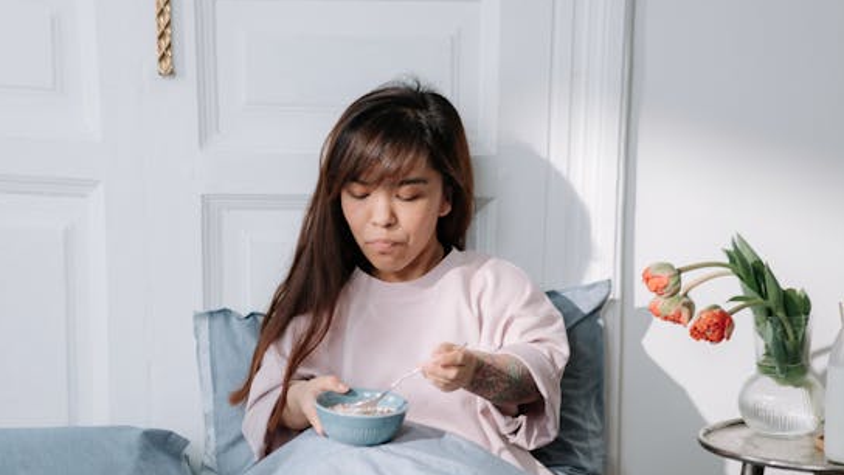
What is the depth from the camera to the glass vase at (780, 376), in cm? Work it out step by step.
Edge pixels: (776, 318), (776, 437)
Actual size across the line of sight ≈ 20.1 cm
Apparent size = 437 − 318 = 119 px
Focal length ≈ 1050 px
Distance from the camera = focal length × actual size / apparent size = 1050 × 20.1 / 119 = 177.4 cm
